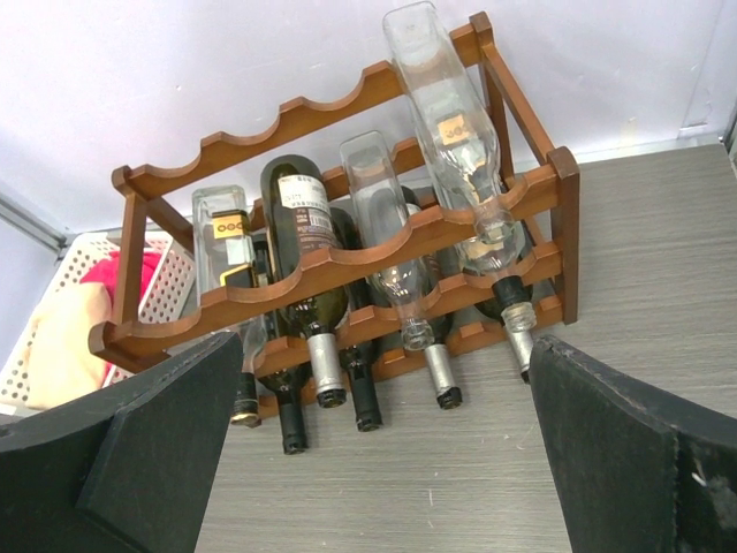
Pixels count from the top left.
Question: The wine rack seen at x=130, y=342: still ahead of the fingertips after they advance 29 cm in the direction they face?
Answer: No.

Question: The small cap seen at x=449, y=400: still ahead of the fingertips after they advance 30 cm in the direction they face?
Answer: No.

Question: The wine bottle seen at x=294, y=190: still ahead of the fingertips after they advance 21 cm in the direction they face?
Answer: Yes.

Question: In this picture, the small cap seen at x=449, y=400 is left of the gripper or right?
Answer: Right.

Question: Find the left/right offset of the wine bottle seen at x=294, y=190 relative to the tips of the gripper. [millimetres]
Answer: Left: 102 mm.

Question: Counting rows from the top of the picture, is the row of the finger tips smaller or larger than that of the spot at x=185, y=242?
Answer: Larger.

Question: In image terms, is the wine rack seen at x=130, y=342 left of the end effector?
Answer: Yes.

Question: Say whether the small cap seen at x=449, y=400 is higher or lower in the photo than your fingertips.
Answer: Lower.

